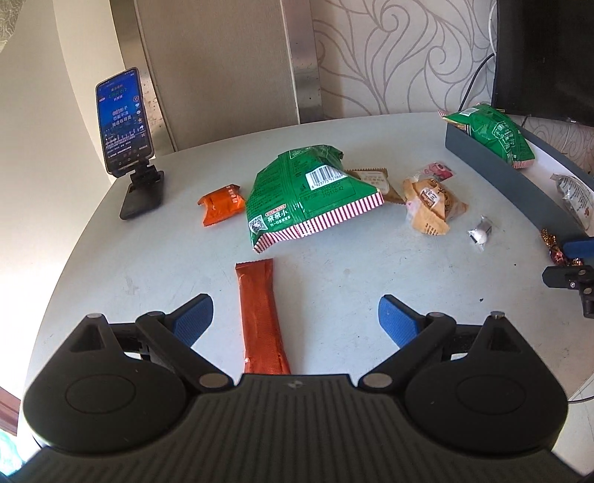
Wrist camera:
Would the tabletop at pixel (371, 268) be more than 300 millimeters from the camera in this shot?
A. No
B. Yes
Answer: A
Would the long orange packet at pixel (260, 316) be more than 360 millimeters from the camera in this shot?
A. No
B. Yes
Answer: A
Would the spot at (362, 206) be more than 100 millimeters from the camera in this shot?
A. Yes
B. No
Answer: A
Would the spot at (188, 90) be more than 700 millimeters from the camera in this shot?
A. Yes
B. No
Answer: B
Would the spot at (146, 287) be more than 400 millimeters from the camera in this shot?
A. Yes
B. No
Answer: B
